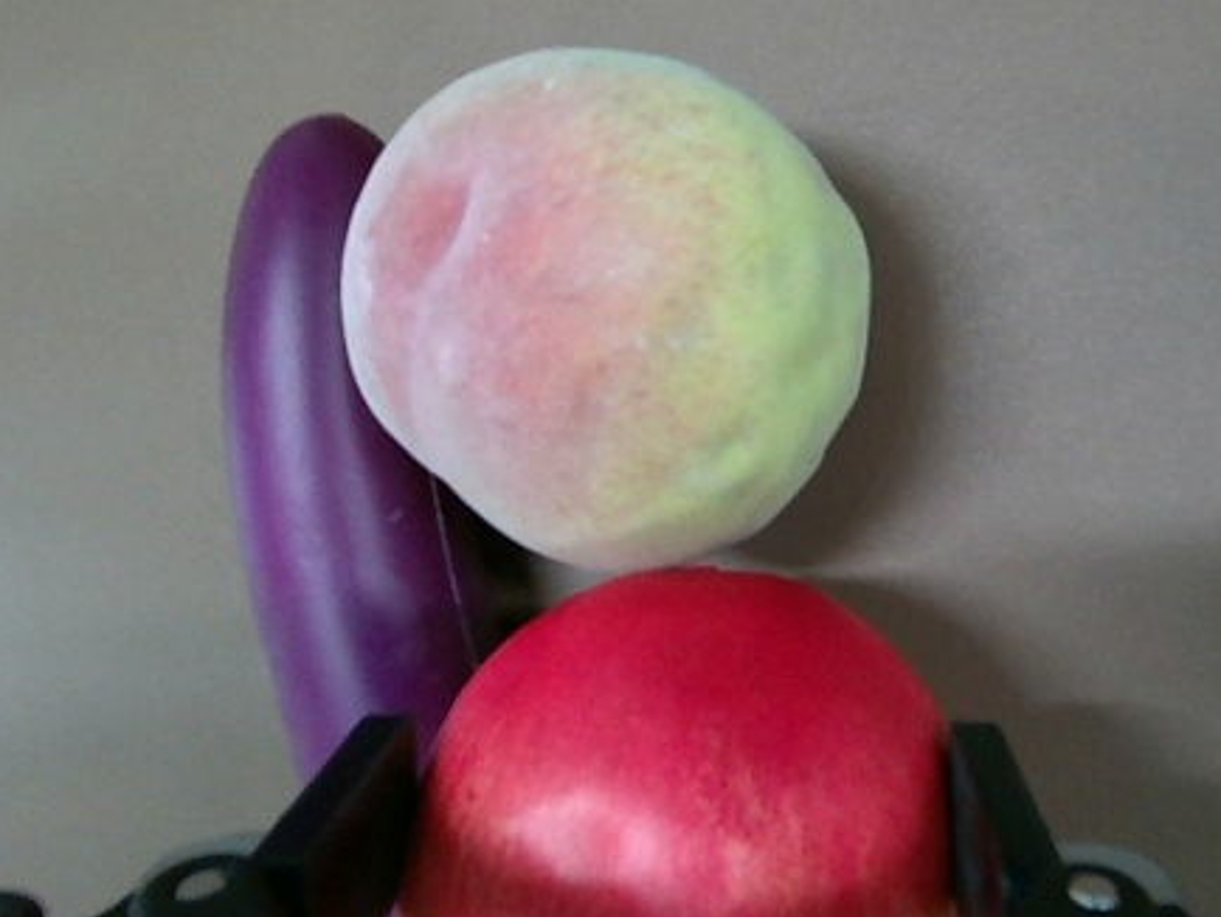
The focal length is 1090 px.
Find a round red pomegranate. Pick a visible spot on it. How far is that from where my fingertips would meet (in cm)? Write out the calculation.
Where the fingertips would meet: at (689, 760), depth: about 16.4 cm
Round red pomegranate: at (682, 836), depth: about 12.3 cm
Ahead = object depth - fingertip depth = 12.3 - 16.4 = -4.1 cm
Right of the fingertips: about 0.2 cm
Down from the fingertips: about -0.6 cm
Distance = sqrt(ahead^2 + right^2 + down^2) = sqrt((-4.1)^2 + 0.2^2 + (-0.6)^2) = 4.1 cm
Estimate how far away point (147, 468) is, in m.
0.25
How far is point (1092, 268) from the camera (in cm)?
18.3
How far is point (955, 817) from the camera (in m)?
0.14
